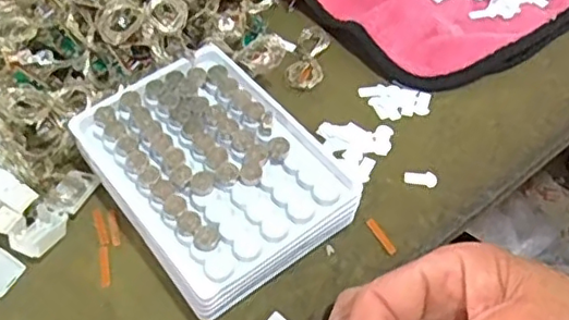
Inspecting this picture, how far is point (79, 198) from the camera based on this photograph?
345 millimetres

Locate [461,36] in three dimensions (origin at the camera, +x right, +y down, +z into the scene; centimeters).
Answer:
(11.0, -7.7, 40.1)

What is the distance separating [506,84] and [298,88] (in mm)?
126

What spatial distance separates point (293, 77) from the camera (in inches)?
15.63

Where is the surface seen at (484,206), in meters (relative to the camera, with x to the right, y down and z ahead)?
(0.106, 0.025, 0.344)

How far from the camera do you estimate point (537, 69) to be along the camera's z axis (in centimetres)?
40.0

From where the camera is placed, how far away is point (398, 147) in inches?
14.44

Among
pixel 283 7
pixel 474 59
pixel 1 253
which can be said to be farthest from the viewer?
pixel 283 7

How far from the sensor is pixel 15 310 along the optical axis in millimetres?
312

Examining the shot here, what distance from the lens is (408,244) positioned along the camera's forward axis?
331mm

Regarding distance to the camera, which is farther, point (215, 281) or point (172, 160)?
point (172, 160)

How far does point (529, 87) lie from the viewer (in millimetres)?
391

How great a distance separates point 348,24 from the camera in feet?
1.36

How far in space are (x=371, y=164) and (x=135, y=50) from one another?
0.15 m

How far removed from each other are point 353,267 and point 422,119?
10.6 centimetres

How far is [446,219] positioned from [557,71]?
0.438 ft

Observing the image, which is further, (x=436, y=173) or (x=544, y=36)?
(x=544, y=36)

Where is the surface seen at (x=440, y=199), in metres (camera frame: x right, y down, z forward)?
(0.084, 0.021, 0.347)

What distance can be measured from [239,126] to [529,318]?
0.563 feet

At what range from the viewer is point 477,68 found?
0.39 meters

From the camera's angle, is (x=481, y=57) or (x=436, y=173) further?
(x=481, y=57)

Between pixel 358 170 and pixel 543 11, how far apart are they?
0.17 m

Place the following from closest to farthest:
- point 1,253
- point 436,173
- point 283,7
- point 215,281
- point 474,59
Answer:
point 215,281 → point 1,253 → point 436,173 → point 474,59 → point 283,7
